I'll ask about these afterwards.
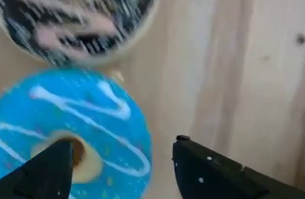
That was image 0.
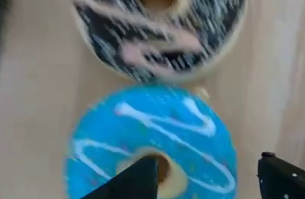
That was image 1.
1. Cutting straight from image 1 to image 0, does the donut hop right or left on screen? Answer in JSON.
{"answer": "left"}
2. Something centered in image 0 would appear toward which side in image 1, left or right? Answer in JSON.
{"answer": "right"}
